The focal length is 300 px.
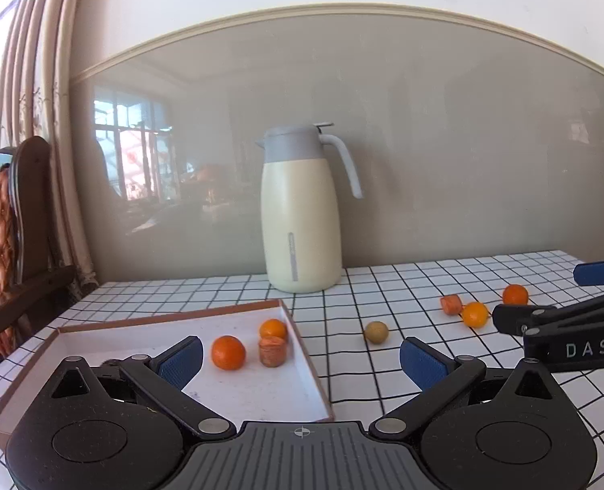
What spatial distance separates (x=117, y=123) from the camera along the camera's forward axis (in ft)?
1.910

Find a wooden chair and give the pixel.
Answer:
(17, 238)

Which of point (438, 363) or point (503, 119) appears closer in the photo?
point (438, 363)

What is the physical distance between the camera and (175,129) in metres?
0.585

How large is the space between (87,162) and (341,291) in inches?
26.93

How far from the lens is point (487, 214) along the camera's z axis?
1.944 ft

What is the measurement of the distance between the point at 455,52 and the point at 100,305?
3.040ft

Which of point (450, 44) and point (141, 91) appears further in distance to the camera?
point (141, 91)

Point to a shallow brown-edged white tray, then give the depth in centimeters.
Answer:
[303, 353], 26.8 centimeters

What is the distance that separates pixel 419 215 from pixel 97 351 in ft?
2.081

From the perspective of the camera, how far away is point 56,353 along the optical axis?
0.290 m

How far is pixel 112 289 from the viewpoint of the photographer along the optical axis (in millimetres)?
590

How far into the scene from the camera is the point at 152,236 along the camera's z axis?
64.5cm

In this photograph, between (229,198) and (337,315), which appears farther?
(229,198)

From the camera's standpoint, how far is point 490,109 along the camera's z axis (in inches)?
21.09

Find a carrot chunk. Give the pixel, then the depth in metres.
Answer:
(271, 352), 0.306 metres

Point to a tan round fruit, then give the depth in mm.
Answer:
(376, 332), 334 mm

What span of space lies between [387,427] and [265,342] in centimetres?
27.1

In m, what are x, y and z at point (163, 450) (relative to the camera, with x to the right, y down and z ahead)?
(-0.029, 0.041, 0.046)

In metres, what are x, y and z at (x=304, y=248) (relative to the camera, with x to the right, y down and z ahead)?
(0.003, 0.005, 0.477)

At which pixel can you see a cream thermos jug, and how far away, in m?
[301, 214], 0.470 m

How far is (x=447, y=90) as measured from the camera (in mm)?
535
